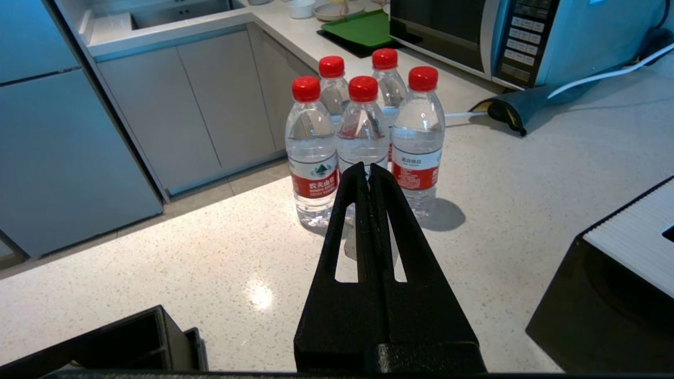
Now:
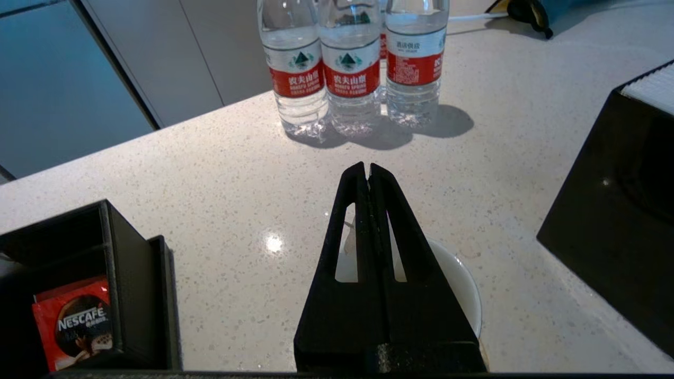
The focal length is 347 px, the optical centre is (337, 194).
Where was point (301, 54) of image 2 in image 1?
[321, 166]
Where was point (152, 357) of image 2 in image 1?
out of view
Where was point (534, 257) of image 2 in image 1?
[525, 350]
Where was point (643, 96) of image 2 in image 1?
[597, 243]
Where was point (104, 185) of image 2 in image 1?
[133, 271]
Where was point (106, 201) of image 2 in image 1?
[160, 307]
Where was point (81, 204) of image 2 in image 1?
[112, 291]
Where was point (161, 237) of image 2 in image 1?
[195, 329]
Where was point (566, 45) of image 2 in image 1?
[538, 143]
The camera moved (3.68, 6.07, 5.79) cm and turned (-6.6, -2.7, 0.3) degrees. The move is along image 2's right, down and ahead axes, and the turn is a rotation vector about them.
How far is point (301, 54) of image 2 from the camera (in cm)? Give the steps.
Match in image 1: (321, 166)
Lens distortion: small
Corrected for the turn = (321, 166) rotated by (6.6, 2.7, -0.3) degrees = (337, 125)
Shift in y = 125 − 54 = 71 px
Pixels from centre = 125 − 194 = -69 px
Depth = (focal length × move down − pixels from centre × move ahead) / shift = (347 × 6.07 − (-69) × 5.79) / 71 = (2106.29 − (-399.51)) / 71 = 2505.8 / 71 = 35.3 cm
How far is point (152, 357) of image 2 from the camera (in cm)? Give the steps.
Match in image 1: out of view, so can't triangulate
Depth by eye ≈ 25.0 cm
